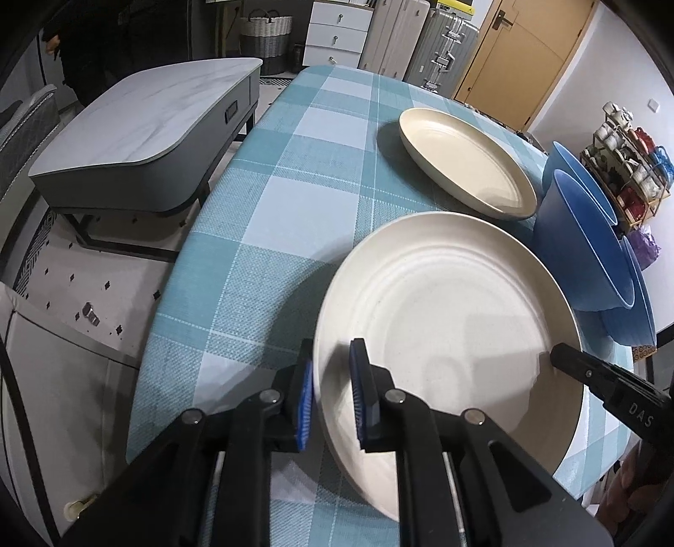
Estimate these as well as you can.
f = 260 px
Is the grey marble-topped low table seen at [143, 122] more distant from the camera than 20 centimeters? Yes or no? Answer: yes
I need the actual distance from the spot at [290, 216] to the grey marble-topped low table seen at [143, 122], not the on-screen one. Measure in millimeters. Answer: ~484 millimeters
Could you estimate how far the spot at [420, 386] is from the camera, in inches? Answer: ~5 inches
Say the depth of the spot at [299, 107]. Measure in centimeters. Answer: ~26 centimeters
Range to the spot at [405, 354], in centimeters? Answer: ~14 centimeters
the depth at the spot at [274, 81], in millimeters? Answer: ~1194 millimeters
